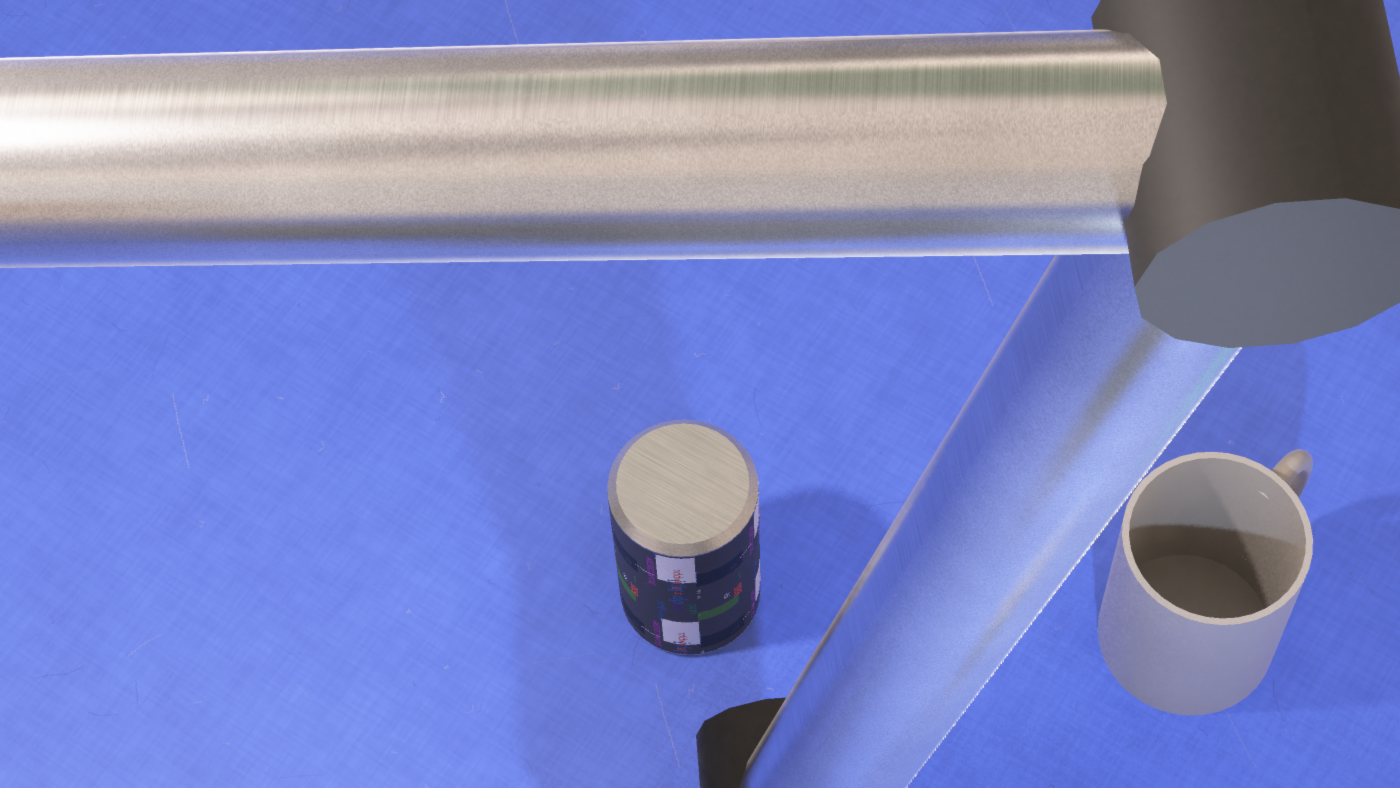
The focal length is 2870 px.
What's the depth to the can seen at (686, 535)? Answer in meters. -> 1.24m
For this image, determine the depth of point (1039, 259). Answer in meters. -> 1.44m
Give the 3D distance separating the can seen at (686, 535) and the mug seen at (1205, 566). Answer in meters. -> 0.27m
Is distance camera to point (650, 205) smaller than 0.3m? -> No
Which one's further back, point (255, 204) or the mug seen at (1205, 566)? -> The mug seen at (1205, 566)
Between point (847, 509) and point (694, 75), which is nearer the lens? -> Point (694, 75)
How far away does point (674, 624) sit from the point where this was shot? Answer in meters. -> 1.31m
